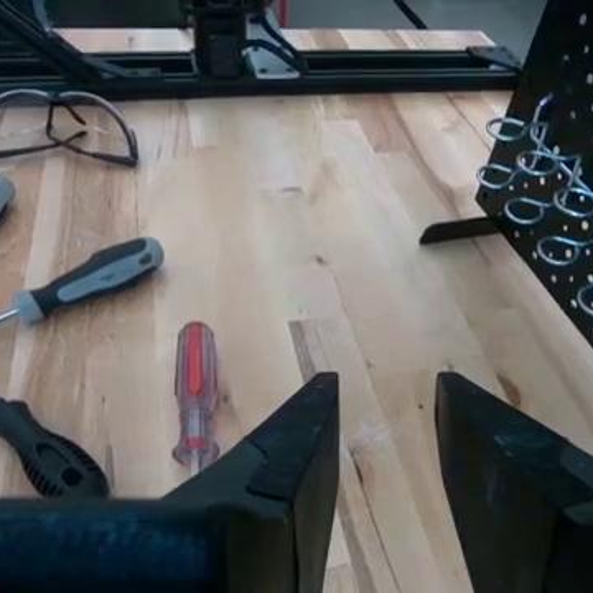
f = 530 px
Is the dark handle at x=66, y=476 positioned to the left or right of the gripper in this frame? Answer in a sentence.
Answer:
The lateral correction needed for the dark handle at x=66, y=476 is to the left.
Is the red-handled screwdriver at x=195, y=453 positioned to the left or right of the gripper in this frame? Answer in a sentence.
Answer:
The lateral correction needed for the red-handled screwdriver at x=195, y=453 is to the left.
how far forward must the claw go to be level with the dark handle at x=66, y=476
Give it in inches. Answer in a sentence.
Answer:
Along the tool axis, the dark handle at x=66, y=476 sits beyond the tool tip by 4.9 inches.
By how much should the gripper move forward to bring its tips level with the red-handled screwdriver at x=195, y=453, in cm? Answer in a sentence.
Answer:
In the pointing direction, the distance still to close between the jaws and the red-handled screwdriver at x=195, y=453 is 14.6 centimetres.
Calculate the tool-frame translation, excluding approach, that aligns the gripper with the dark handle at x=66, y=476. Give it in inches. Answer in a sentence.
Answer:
The sideways and vertical offset from the gripper's axis to the dark handle at x=66, y=476 is 5.9 inches to the left and 4.9 inches down.
